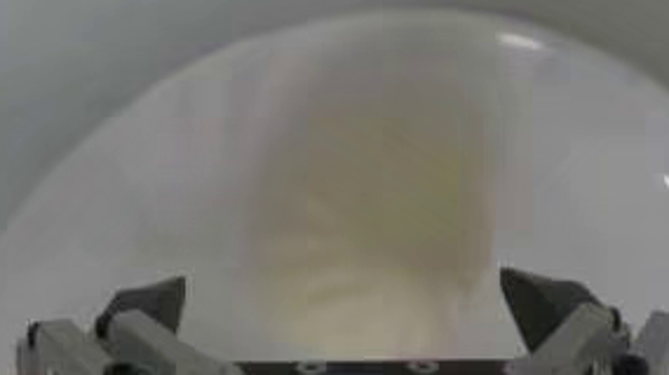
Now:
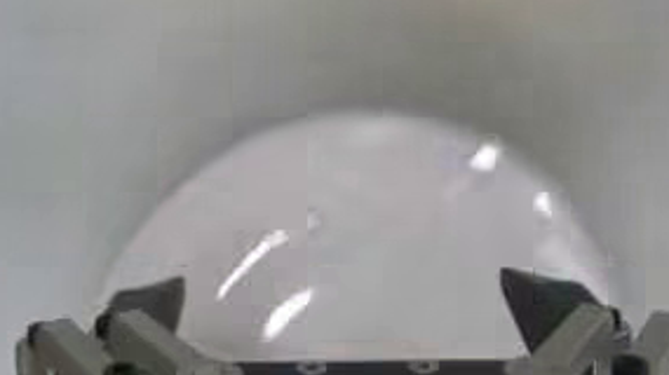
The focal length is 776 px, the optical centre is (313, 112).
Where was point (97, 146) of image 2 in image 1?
out of view
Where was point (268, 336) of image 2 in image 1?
out of view
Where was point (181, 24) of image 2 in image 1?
out of view
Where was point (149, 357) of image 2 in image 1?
on the gripper
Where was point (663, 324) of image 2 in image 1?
on the gripper
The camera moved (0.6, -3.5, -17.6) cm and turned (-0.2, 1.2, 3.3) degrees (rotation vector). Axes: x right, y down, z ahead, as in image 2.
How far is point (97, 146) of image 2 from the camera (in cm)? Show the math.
Same point in image 1: out of view, so can't triangulate
Estimated depth ~ 42.2 cm
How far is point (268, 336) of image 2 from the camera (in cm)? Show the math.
Same point in image 1: out of view, so can't triangulate
Estimated depth ~ 43.3 cm
